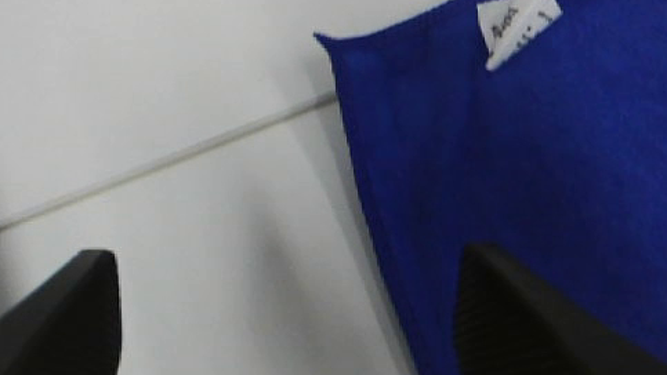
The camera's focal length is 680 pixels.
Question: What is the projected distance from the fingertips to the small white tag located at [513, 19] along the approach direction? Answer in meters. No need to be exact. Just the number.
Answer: 0.11

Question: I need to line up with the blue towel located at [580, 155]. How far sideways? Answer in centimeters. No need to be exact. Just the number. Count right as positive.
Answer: 9

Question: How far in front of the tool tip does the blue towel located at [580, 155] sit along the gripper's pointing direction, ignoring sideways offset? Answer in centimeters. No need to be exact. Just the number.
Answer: 9

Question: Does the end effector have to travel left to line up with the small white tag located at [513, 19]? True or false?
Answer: false

